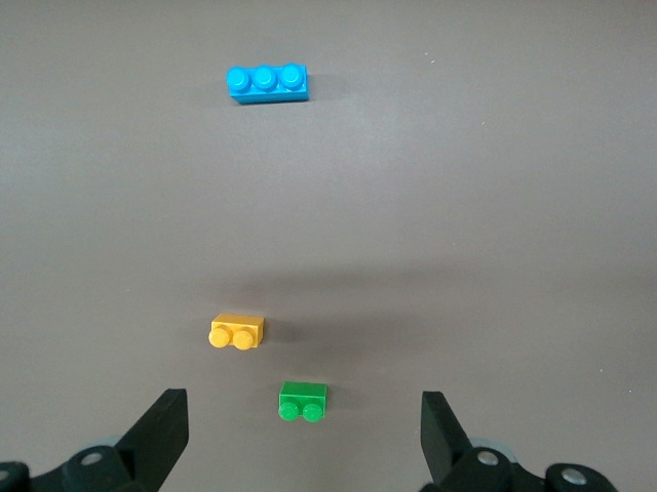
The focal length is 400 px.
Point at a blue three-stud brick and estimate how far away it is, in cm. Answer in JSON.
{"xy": [267, 82], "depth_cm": 45.8}
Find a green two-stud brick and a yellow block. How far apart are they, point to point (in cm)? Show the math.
Green two-stud brick: pixel (304, 402), depth ~ 53.1 cm
Yellow block: pixel (237, 332), depth ~ 51.0 cm
Offset across the image ~ 12.9 cm
Depth offset = 53.1 - 51.0 = 2.1 cm
Straight-line distance = sqrt(offset across the image**2 + depth offset**2) = sqrt(12.9**2 + 2.1**2) = 13.1 cm
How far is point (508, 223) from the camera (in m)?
0.527
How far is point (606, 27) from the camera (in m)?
0.486
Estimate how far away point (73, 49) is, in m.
0.509
